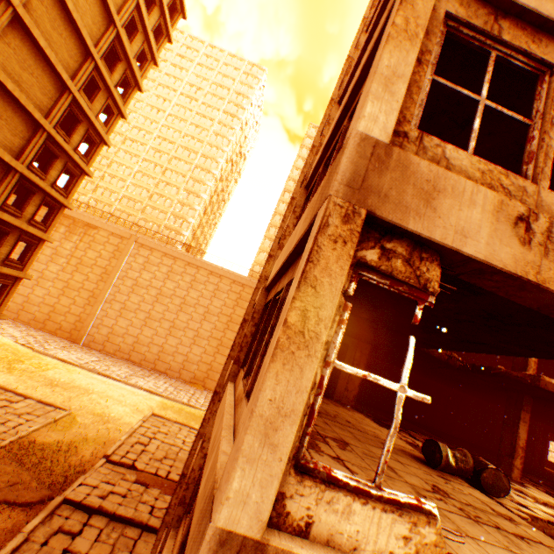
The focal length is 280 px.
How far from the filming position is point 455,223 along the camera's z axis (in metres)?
2.33

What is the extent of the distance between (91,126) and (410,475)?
2726cm

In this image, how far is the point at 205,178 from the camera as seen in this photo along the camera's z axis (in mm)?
59818

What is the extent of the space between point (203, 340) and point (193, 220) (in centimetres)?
2575

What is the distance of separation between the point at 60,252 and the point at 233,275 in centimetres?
2690

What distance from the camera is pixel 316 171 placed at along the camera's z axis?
683cm

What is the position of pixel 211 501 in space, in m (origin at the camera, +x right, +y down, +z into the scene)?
(-0.45, 1.55, 1.94)

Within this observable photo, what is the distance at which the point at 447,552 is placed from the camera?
2.10 m

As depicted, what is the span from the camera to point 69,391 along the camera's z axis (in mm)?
26758

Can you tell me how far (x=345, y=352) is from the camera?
39.7 ft

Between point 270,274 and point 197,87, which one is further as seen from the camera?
point 197,87

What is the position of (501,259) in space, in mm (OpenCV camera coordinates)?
(1878, -143, 2329)

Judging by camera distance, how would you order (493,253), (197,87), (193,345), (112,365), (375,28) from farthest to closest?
(197,87) → (193,345) → (112,365) → (375,28) → (493,253)

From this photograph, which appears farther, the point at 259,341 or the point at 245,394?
the point at 259,341

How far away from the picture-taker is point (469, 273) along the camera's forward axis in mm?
2557

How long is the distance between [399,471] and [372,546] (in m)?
3.30

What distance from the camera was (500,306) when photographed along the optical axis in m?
3.64

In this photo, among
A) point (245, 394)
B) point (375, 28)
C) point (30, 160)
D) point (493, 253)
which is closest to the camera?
point (493, 253)

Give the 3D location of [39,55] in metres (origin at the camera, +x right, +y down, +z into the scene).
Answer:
(-13.12, -12.25, 15.61)

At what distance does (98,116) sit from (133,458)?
2514cm

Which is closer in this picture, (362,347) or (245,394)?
(245,394)

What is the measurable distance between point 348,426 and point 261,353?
452 centimetres

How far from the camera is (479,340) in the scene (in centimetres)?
548
